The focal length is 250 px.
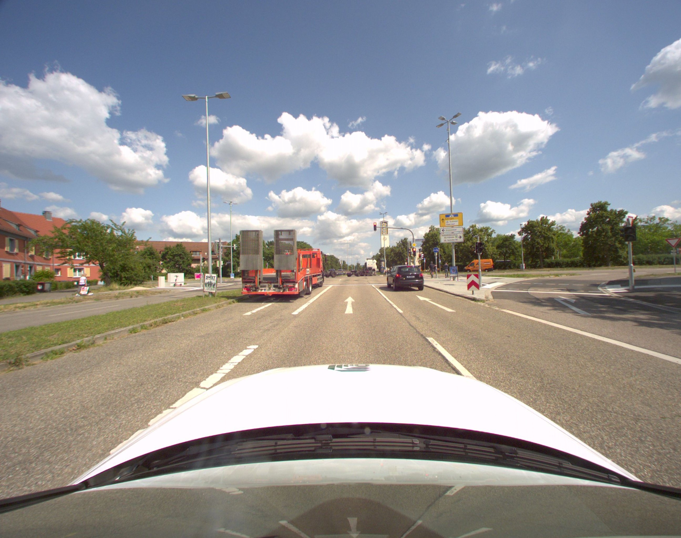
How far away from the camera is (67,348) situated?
476cm

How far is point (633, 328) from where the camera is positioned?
5892 mm

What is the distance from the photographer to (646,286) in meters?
13.0

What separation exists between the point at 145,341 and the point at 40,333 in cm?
248

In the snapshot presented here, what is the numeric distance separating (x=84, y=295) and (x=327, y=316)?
21.9 meters

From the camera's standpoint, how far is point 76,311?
11.5 meters

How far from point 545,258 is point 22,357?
208ft

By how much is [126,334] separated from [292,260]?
19.9 feet

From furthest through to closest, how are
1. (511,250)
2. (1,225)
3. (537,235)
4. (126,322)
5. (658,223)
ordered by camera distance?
(658,223) > (511,250) > (537,235) > (1,225) > (126,322)

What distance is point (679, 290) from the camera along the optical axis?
35.6 ft

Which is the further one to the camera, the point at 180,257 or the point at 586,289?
the point at 180,257

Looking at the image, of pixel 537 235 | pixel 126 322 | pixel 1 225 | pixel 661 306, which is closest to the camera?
pixel 126 322

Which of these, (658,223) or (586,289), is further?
(658,223)

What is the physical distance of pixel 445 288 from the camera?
15661 millimetres

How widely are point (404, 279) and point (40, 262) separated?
4650cm

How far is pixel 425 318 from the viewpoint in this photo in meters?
7.27

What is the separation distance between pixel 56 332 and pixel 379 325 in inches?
297

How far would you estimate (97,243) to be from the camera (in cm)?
2188

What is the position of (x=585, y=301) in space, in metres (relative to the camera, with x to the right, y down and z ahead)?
(9.40, 1.30, 9.97)

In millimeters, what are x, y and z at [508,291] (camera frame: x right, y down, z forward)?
(8825, 1306, 13786)

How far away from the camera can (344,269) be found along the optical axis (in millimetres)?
44641

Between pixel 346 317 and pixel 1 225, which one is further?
pixel 1 225

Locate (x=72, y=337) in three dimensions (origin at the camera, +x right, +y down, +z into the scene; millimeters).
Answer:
(-5701, 1452, 5334)
